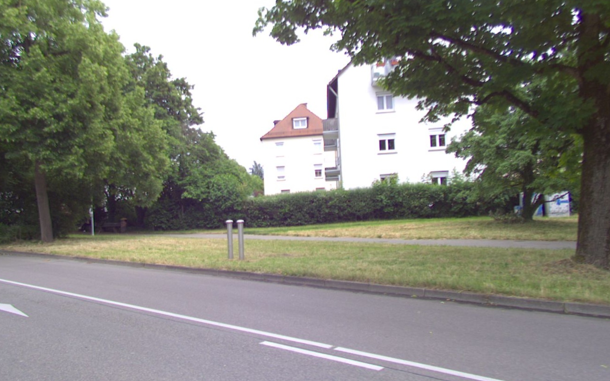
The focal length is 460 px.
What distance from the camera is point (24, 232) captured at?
20.5 metres

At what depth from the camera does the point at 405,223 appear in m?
26.5

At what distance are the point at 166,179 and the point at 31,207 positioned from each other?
8148mm

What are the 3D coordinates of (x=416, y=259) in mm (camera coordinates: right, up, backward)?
(2612, -1597, -11374)

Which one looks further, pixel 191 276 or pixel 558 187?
pixel 558 187

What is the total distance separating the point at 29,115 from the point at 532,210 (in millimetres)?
22460

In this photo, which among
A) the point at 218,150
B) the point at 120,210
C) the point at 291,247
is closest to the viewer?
the point at 291,247

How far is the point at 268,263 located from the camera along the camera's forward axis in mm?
12150

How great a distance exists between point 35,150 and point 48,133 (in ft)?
2.51

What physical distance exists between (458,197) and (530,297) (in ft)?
73.4

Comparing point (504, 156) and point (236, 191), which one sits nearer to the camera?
point (504, 156)

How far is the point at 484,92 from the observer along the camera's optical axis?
385 inches

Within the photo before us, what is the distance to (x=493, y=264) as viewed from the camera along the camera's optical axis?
1003 cm

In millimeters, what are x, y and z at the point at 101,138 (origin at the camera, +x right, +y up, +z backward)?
(-8361, 2091, -18328)

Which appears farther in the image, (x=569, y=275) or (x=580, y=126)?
(x=580, y=126)

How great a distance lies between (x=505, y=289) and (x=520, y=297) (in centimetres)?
39

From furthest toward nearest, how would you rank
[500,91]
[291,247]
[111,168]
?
[111,168], [291,247], [500,91]

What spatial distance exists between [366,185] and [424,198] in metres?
4.57

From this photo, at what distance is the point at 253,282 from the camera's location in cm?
989

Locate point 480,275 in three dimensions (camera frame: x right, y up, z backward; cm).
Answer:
(312, -150, -874)

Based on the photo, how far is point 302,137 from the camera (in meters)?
54.6

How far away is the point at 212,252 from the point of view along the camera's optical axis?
50.9 feet

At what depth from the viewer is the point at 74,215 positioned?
22.3 meters
